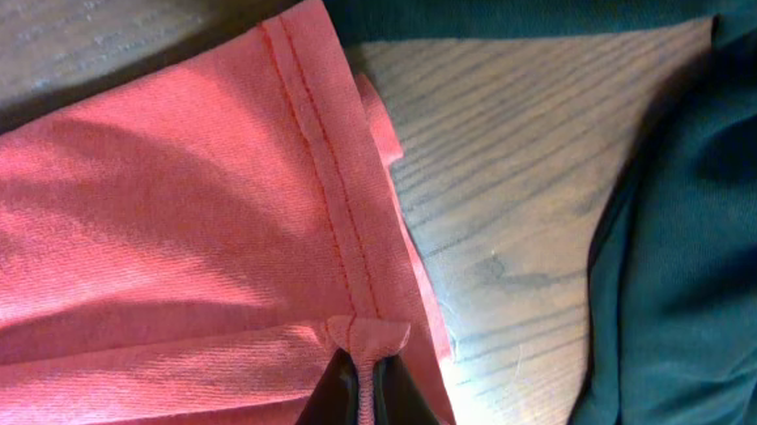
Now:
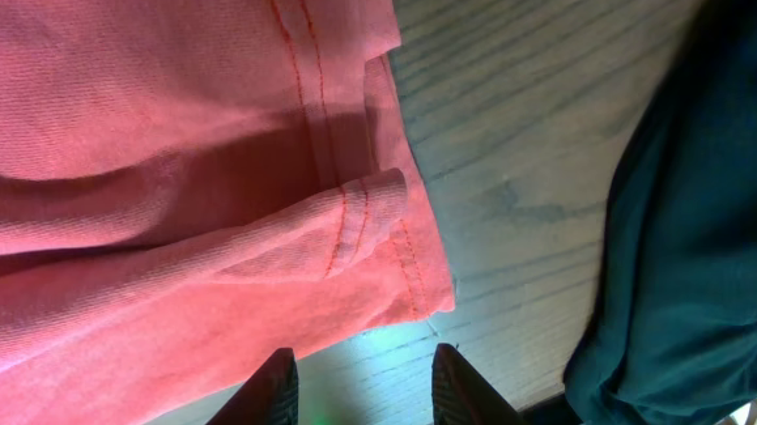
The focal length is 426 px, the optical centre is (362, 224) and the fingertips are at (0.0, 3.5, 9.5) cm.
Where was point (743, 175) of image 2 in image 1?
[695, 249]
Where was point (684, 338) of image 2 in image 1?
[671, 393]
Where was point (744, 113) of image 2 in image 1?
[687, 199]
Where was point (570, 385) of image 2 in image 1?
out of view
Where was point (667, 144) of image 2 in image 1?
[629, 224]
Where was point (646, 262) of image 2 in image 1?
[625, 324]
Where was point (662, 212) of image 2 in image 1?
[632, 280]
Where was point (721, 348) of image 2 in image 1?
[707, 403]
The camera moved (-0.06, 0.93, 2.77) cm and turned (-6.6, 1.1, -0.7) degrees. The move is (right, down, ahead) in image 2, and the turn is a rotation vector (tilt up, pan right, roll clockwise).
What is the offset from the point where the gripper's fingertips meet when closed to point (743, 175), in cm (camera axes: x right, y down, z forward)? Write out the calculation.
Same point in image 1: (695, 249)
Lens distortion: small
Corrected for the turn = (695, 249) rotated by (6.6, -1.1, 0.7) degrees = (682, 204)
Shift in x = 682 - 743 = -61 px
Pixels from centre = 682 - 362 = 320 px
Depth = (focal length × move right - pixels from centre × move ahead) / shift = (426 × (-0.06) - 320 × 2.77) / (-61) = (-25.56 - 886.4) / (-61) = -911.96 / (-61) = 15.0 cm
Right of the camera ≈ 13.6 cm
Down from the camera ≈ -1.7 cm
From the fingertips = (right, down, depth) - fingertips = (13.6, -1.7, 15.0) - (0.0, 3.5, 9.5) = (13.6, -5.2, 5.5) cm
If I closed now, would that point be between the fingertips? no
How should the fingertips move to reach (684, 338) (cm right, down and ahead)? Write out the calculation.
Same point in image 1: (671, 393)
Lens distortion: small
Corrected for the turn = (671, 393) rotated by (6.6, -1.1, 0.7) degrees = (646, 340)
Shift in x = 646 - 684 = -38 px
Pixels from centre = 646 - 362 = 284 px
Depth = (focal length × move right - pixels from centre × move ahead) / shift = (426 × (-0.06) - 284 × 2.77) / (-38) = (-25.56 - 786.68) / (-38) = -812.24 / (-38) = 21.4 cm
Right of the camera ≈ 16.4 cm
Down from the camera ≈ 5.8 cm
From the fingertips = (right, down, depth) - fingertips = (16.4, 5.8, 21.4) - (0.0, 3.5, 9.5) = (16.4, 2.3, 11.9) cm
If I closed now, would that point be between the fingertips? no
